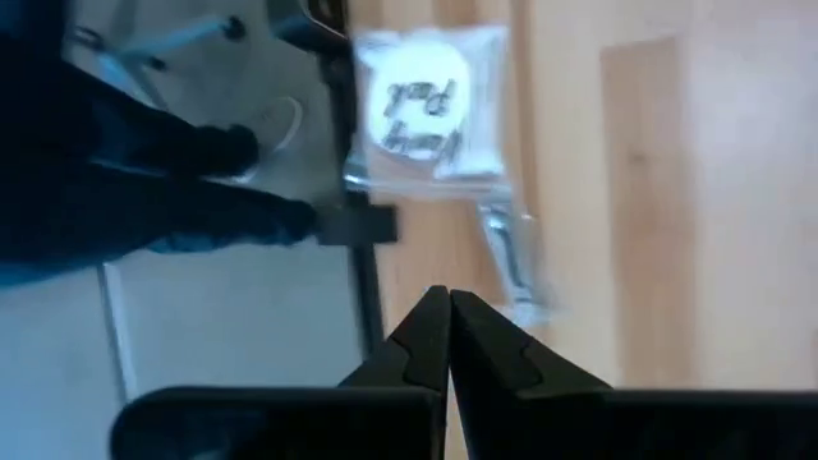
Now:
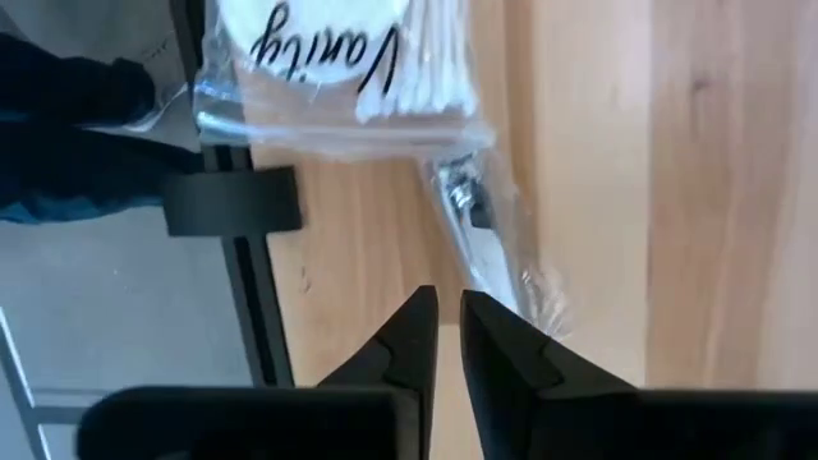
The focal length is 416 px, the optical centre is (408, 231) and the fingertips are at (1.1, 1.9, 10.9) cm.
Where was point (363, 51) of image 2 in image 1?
[439, 143]
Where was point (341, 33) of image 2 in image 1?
[428, 134]
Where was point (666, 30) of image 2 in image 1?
[611, 124]
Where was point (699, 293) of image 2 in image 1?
[648, 289]
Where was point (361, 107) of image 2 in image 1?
[437, 171]
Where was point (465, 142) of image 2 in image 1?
[496, 190]
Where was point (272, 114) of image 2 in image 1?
[388, 175]
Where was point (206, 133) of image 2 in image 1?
[348, 185]
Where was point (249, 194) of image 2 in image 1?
[367, 221]
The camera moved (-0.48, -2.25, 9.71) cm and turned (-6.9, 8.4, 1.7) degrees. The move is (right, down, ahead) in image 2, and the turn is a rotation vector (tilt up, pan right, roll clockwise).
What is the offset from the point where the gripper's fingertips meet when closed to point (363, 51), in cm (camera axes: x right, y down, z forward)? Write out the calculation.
Match in image 1: (439, 143)
Lens distortion: small
Corrected for the turn = (439, 143) rotated by (6.9, -8.4, -1.7) degrees = (374, 89)
Parallax in y = 89 − 51 = 38 px
Pixels from centre = 89 − 231 = -142 px
Depth = (focal length × move down − pixels from centre × move ahead) / parallax = (416 × (-2.25) − (-142) × 9.71) / 38 = (-936 − (-1378.82)) / 38 = 442.82 / 38 = 11.7 cm
Right of the camera = (x − centre x) × depth / focal length = (363 − 408) × 11.7 / 416 = -1.3 cm
Down from the camera = (y − centre y) × depth / focal length = (51 − 231) × 11.7 / 416 = -5.1 cm
Offset = (right, down, depth) − fingertips = (-1.3, -5.1, 11.7) − (1.1, 1.9, 10.9) = (-2.4, -7.0, 0.8) cm
Between the fingers? no
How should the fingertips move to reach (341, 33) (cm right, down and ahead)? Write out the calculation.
Match in image 1: (428, 134)
Lens distortion: small
Corrected for the turn = (428, 134) rotated by (6.9, -8.4, -1.7) degrees = (363, 79)
Parallax in y = 79 − 33 = 46 px
Pixels from centre = 79 − 231 = -152 px
Depth = (focal length × move down − pixels from centre × move ahead) / parallax = (416 × (-2.25) − (-152) × 9.71) / 46 = (-936 − (-1475.92)) / 46 = 539.92 / 46 = 11.7 cm
Right of the camera = (x − centre x) × depth / focal length = (341 − 408) × 11.7 / 416 = -1.9 cm
Down from the camera = (y − centre y) × depth / focal length = (33 − 231) × 11.7 / 416 = -5.6 cm
Offset = (right, down, depth) − fingertips = (-1.9, -5.6, 11.7) − (1.1, 1.9, 10.9) = (-3.0, -7.5, 0.8) cm
Between the fingers? no
